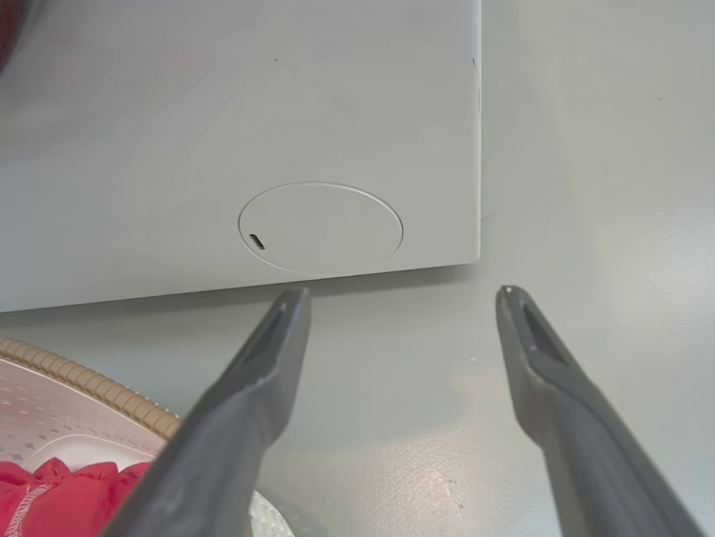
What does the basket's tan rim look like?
It has a ridged, rope-like texture.
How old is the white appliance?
Can't tell from the photo
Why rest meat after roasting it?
So it keeps its juices
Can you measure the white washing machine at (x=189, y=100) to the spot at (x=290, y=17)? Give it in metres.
Roughly 0.070 m.
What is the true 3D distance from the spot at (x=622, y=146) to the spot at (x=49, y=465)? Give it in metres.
It comes to 0.515 m.
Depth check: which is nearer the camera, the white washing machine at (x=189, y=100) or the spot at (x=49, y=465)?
The white washing machine at (x=189, y=100) sits closer.
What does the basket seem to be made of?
Plastic
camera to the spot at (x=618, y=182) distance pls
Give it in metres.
It's about 0.402 m away.
